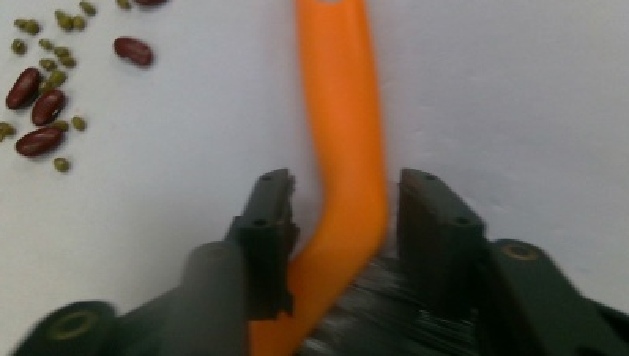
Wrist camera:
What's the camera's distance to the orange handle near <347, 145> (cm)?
approx. 9.0 cm
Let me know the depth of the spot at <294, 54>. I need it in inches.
approx. 5.0 in
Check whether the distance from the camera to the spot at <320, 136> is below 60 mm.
no
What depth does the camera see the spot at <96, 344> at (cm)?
approx. 4.9 cm
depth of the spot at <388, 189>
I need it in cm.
approx. 11.5 cm
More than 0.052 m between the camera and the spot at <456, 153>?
yes
